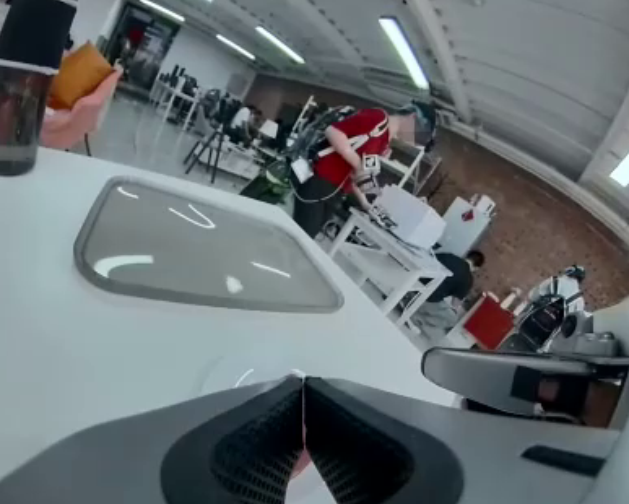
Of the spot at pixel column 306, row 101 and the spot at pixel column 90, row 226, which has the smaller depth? The spot at pixel column 90, row 226.
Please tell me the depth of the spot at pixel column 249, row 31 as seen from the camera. ~397 cm.
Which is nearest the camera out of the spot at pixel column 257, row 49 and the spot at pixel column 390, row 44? The spot at pixel column 390, row 44.
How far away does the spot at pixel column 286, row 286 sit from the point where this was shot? ~35 cm.
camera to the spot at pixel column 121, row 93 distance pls ~378 cm.
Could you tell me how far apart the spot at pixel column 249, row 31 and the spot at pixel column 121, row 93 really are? ~298 cm.
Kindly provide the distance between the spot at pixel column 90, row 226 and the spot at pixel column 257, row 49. ~611 cm.
